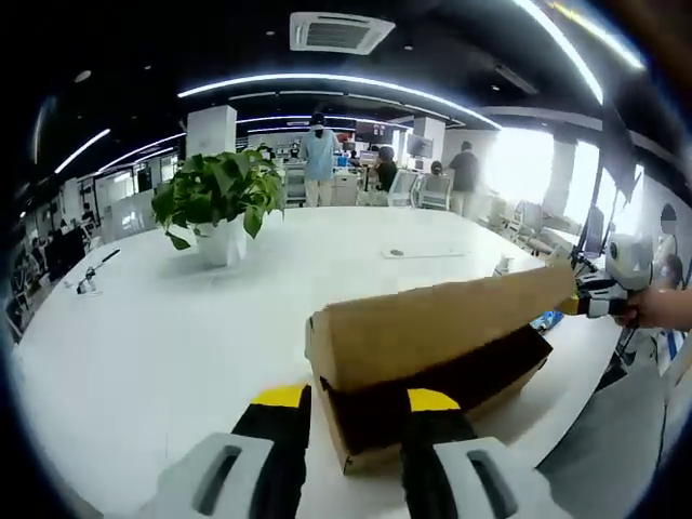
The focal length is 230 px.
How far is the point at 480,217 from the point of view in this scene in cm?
394.7

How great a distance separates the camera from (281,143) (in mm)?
5288

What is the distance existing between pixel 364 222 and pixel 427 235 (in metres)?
0.252

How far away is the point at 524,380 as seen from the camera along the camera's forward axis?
224 mm

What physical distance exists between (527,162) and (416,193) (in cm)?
292.1

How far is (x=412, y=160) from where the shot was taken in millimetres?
3301

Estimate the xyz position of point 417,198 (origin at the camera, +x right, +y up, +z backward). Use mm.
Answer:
(864, 1175, -2994)

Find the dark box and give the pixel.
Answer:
(449,384)

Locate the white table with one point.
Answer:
(162,335)

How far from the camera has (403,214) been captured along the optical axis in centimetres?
106.0

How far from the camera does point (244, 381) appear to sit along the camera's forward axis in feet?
0.851

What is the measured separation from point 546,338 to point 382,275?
0.415 meters

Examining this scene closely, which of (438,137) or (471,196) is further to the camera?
(438,137)

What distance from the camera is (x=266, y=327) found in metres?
0.355

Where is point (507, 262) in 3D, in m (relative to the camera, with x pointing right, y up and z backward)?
(0.317, 0.041, -0.402)

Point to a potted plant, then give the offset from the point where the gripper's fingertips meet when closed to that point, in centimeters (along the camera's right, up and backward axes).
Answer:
[220, 205], offset (-29.2, 21.3, -28.3)

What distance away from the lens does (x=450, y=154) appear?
16.380 ft

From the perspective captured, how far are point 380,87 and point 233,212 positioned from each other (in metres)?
4.594

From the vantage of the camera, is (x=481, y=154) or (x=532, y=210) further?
(x=481, y=154)

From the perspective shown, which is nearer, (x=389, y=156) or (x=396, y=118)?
(x=389, y=156)
